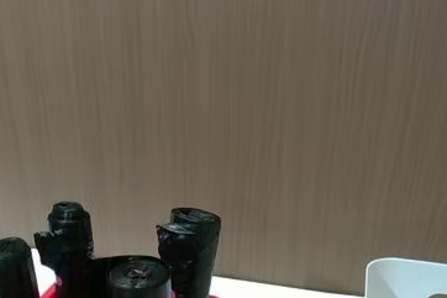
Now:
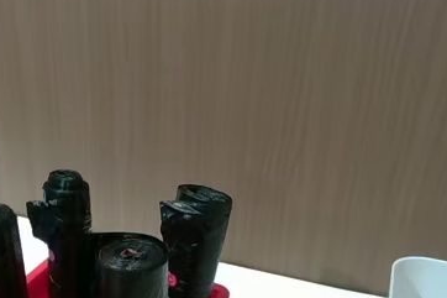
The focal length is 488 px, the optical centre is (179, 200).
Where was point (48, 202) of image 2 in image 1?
[54, 232]
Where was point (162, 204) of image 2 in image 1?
[158, 227]
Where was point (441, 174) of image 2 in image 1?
[405, 182]
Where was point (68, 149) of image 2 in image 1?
[62, 179]
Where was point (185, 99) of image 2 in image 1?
[169, 128]
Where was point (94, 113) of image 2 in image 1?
[85, 145]
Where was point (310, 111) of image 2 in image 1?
[284, 132]
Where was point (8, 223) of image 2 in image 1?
[24, 254]
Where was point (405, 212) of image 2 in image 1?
[376, 217]
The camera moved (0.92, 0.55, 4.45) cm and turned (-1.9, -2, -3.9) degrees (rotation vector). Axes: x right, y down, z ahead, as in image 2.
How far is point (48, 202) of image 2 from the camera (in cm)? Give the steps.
In image 1: (54, 232)
Lens distortion: small
Without the rotation = (54, 232) rotated by (1.9, 2, 3.9) degrees = (71, 208)
Disparity in x = 71 - 48 = 23 px
Pixels from centre = 71 - 179 = -108 px
Depth = (focal length * move right - pixels from centre * move ahead) / disparity = (488 * 0.92 - (-108) * 4.45) / 23 = (448.96 - (-480.6)) / 23 = 929.56 / 23 = 40.4 cm
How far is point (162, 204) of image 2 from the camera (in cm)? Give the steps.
In image 1: (158, 227)
Lens distortion: small
Without the rotation = (158, 227) rotated by (1.9, 2, 3.9) degrees = (174, 210)
Disparity in x = 174 - 162 = 12 px
Pixels from centre = 174 - 179 = -5 px
Depth = (focal length * move right - pixels from centre * move ahead) / disparity = (488 * 0.92 - (-5) * 4.45) / 12 = (448.96 - (-22.25)) / 12 = 471.21 / 12 = 39.3 cm
